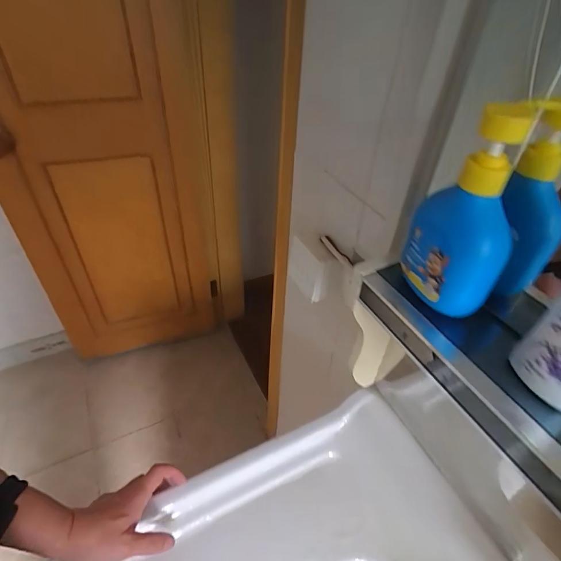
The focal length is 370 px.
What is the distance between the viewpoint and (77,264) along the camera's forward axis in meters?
1.300

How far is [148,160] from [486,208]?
1.085 m

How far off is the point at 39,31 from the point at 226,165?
2.097ft

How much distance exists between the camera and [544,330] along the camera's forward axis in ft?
0.858

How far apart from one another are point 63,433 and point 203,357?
0.588 m

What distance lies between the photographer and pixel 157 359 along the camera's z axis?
5.322ft

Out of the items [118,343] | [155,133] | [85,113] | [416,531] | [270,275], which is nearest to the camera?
[416,531]

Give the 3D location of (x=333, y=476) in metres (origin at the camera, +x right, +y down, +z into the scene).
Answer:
(0.078, 0.286, 0.536)

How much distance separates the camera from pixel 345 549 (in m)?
0.475

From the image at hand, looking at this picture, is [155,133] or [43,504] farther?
[155,133]

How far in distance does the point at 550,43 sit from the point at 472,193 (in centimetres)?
142.3

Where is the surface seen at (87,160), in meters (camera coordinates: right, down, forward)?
(-0.574, -0.356, 1.092)

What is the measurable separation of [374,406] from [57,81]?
1.086 m

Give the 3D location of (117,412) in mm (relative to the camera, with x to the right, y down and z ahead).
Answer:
(-656, 531, 1481)

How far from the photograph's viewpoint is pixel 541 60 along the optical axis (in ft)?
4.224

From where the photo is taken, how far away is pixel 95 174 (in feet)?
3.729

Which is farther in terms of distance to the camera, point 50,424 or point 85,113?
point 50,424

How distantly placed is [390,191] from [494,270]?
255mm

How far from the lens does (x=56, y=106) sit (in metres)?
0.985

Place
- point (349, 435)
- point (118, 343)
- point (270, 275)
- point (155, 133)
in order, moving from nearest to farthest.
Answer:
point (349, 435)
point (155, 133)
point (118, 343)
point (270, 275)

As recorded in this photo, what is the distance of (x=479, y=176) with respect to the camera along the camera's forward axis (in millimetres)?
268

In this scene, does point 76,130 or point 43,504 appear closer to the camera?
point 43,504

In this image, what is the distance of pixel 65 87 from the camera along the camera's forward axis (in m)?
0.968
